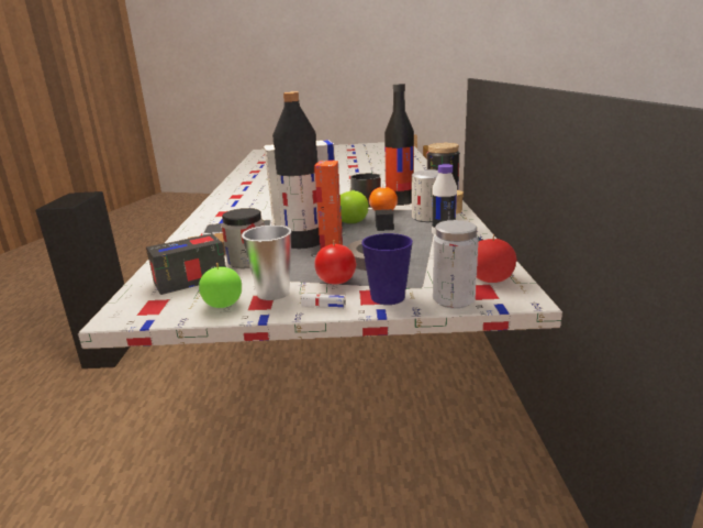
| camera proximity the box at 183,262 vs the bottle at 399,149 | box |
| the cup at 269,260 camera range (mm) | 790 |
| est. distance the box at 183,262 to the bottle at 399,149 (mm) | 643 |
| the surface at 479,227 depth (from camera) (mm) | 1128 |
